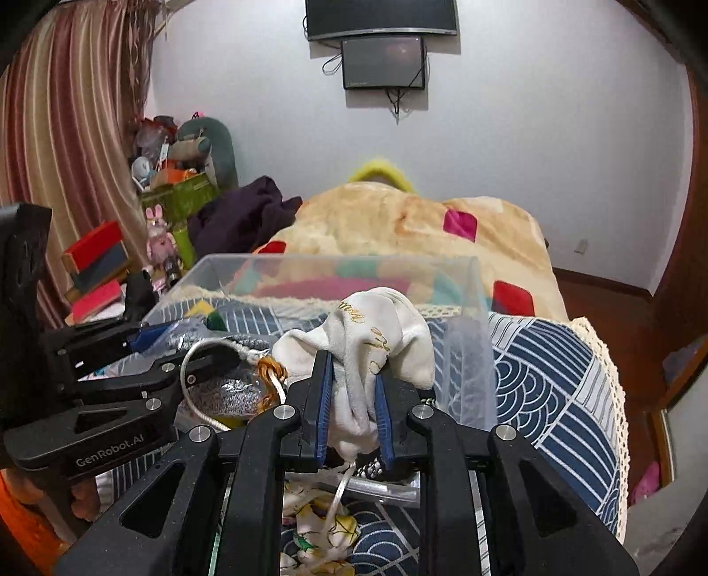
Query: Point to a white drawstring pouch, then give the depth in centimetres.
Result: [376, 337], 10.7 cm
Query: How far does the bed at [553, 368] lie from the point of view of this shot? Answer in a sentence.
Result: The depth is 16.0 cm.
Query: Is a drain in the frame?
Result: nope
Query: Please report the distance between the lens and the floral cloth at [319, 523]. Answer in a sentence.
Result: The depth is 10.6 cm.
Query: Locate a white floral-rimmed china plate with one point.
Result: I can't tell, because I don't see any white floral-rimmed china plate.
